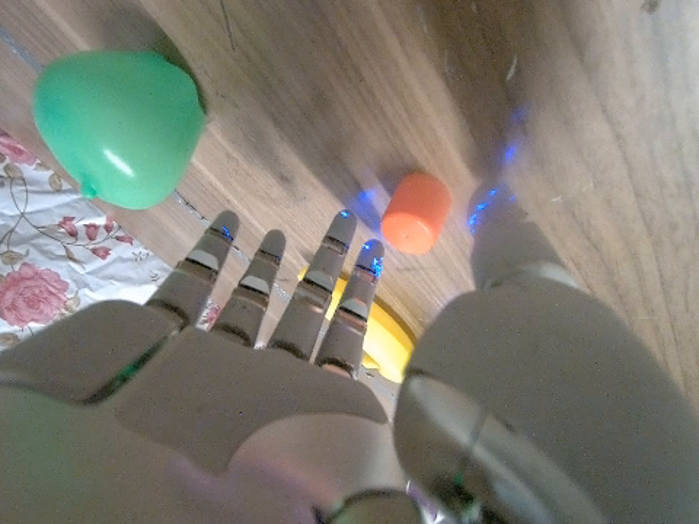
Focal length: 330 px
[request] Distance of the green ball at <121, 124> from the lens?
A) 366 millimeters B) 140 millimeters C) 87 millimeters D) 226 millimeters
[reply] B)
[request] Is the distance from the camera to the spot at <219, 188> greater than the distance to the small orange cap at <414, 214>?
A) Yes B) No
[reply] A)
[request] Can you tell me whether the spot at <331, 47> or the spot at <603, 280> is closer to the camera?
A) the spot at <331, 47> B) the spot at <603, 280>
[reply] A)
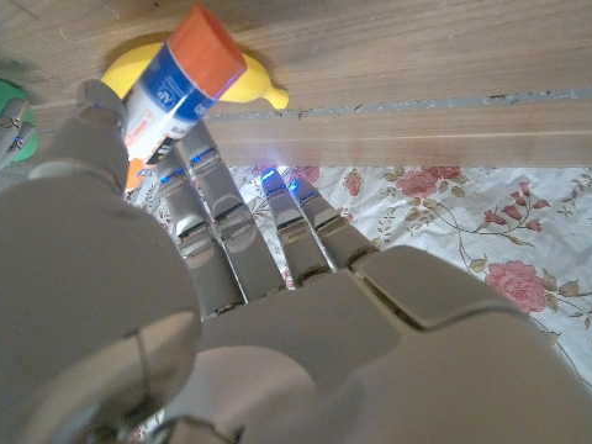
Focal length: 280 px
[request] Distance of the glue stick at <174, 84> from the lens?
A) 54 millimeters B) 103 millimeters
[reply] B)
[request] Is the distance from the camera to the spot at <369, 167> greater than the distance to the spot at <398, 286>?
A) No B) Yes
[reply] B)
[request] Can you tell me whether the spot at <281, 394> or the spot at <267, 206> is closer to the camera?
A) the spot at <281, 394> B) the spot at <267, 206>
[reply] A)
